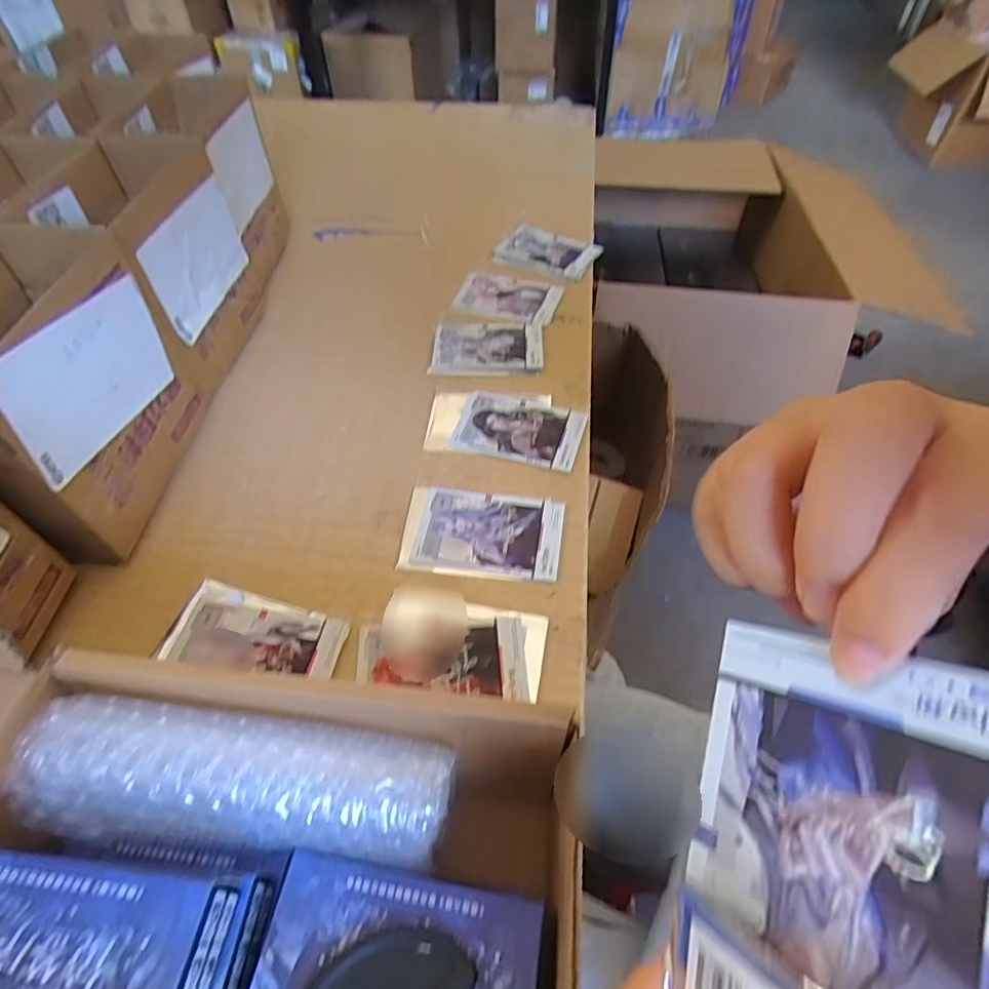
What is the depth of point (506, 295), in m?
0.58
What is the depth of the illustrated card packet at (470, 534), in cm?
40.0
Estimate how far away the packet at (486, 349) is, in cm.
52.8
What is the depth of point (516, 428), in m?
0.46
